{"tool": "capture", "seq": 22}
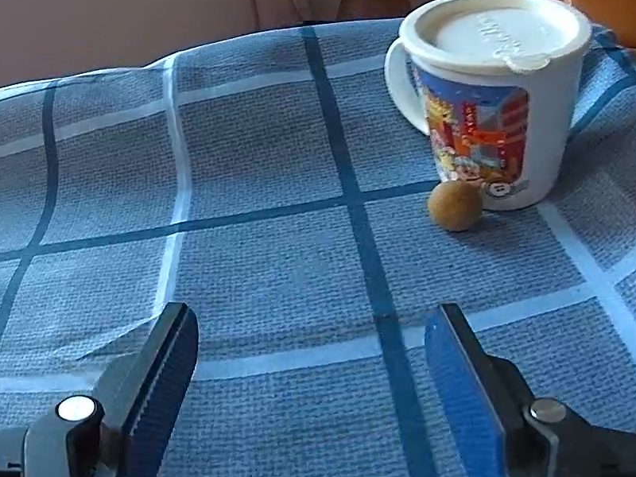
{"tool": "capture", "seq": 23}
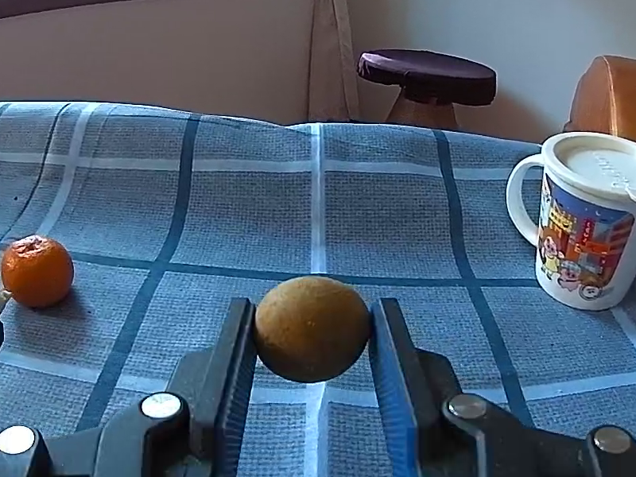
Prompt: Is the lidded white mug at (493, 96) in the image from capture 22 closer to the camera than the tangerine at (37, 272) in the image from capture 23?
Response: yes

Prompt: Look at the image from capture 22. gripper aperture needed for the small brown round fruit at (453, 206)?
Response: 0.029m

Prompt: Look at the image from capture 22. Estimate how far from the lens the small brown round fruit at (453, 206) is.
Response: 0.241m

